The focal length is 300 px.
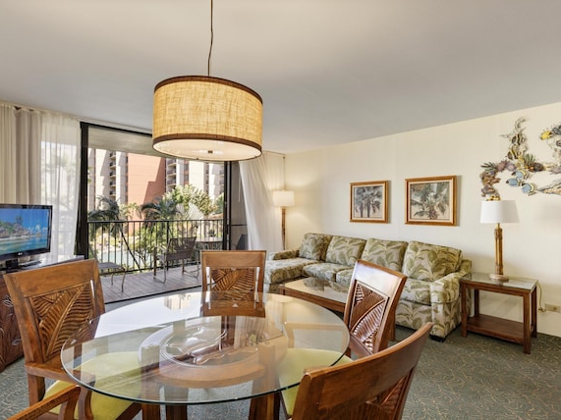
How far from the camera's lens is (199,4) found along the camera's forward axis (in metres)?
1.59

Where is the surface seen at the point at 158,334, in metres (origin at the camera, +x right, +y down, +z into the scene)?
(-0.66, 0.67, 1.63)

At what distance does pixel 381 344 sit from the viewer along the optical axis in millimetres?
1490

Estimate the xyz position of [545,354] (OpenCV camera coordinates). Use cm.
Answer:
(234, 128, 276)

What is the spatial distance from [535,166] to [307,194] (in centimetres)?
310

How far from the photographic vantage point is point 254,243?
17.1 ft

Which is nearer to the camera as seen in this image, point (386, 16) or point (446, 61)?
point (386, 16)

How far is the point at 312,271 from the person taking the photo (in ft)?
14.0

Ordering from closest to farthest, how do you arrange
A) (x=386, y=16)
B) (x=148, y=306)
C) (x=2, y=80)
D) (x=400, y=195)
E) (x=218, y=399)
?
(x=218, y=399) < (x=386, y=16) < (x=148, y=306) < (x=2, y=80) < (x=400, y=195)

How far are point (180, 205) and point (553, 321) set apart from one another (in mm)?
6714

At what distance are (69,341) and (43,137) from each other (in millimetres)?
2772

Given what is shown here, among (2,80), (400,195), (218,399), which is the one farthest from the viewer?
(400,195)

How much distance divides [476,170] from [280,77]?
2.62m

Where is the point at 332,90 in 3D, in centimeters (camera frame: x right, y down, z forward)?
(46, -107, 274)

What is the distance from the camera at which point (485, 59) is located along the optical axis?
7.24ft

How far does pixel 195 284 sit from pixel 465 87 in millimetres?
4381

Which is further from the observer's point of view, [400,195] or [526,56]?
[400,195]

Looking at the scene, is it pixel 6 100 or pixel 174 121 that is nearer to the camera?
pixel 174 121

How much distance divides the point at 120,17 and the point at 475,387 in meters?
3.35

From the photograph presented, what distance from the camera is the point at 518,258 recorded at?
3.35 metres

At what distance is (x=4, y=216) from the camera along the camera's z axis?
2.47 meters

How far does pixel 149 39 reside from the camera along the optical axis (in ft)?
6.25

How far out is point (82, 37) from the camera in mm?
1871
